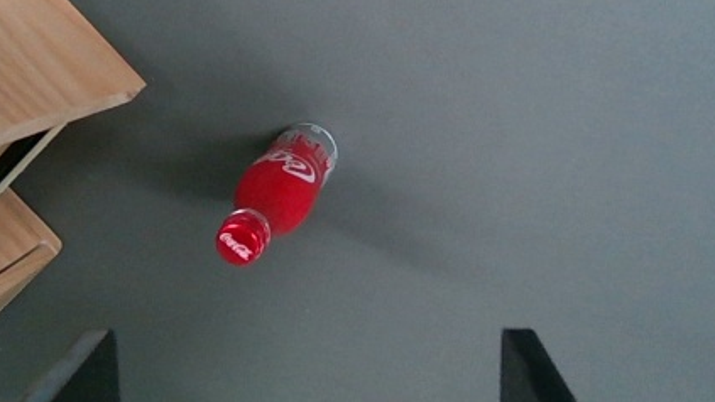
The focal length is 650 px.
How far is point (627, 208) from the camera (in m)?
0.53
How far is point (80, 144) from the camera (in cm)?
58.4
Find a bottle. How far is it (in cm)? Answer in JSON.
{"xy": [279, 186], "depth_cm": 42.9}
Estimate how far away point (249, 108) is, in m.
0.55
